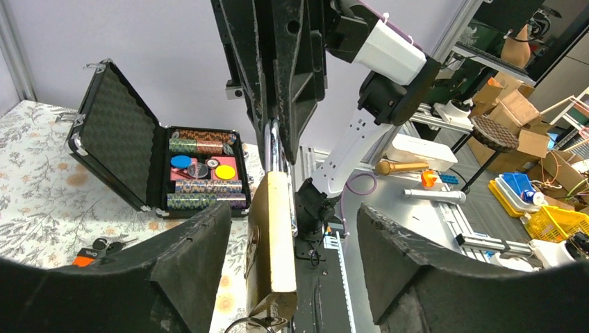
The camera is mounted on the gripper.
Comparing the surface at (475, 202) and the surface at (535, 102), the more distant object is the surface at (535, 102).
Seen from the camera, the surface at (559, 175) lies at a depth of 2.87 m.
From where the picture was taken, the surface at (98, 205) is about 0.63 m away.
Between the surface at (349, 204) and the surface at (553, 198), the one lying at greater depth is the surface at (553, 198).
